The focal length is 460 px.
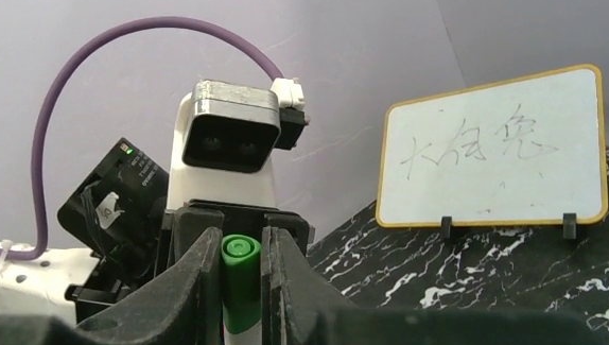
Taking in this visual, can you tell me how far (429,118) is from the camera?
728 millimetres

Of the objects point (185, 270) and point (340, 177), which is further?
point (340, 177)

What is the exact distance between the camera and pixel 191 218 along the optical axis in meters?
0.206

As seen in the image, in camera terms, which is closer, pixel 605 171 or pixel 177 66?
pixel 605 171

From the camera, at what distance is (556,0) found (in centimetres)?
66.5

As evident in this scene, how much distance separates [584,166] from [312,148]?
0.391 metres

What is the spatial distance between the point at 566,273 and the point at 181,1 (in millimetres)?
605

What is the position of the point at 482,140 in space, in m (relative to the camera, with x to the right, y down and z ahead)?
(0.246, -0.044, 0.664)

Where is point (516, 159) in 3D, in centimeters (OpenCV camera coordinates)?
(27.6, -1.6, 62.7)

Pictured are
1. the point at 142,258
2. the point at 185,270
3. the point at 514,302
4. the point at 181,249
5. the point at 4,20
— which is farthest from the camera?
the point at 4,20

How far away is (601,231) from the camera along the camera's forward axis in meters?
0.565

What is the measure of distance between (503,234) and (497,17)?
35.3 centimetres

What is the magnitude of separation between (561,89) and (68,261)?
2.007ft

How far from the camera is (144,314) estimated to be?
7.6cm

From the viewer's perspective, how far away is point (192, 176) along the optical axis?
0.226m

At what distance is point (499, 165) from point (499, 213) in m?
0.068

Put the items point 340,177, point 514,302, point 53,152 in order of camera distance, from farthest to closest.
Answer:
point 340,177
point 53,152
point 514,302

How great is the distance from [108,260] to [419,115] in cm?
56.4

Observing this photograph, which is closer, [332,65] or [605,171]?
[605,171]

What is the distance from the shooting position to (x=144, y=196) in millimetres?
275

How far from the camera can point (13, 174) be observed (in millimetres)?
611

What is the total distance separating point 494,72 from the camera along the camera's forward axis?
2.716 ft

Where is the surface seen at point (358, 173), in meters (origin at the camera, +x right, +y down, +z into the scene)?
(0.095, 0.002, 0.845)
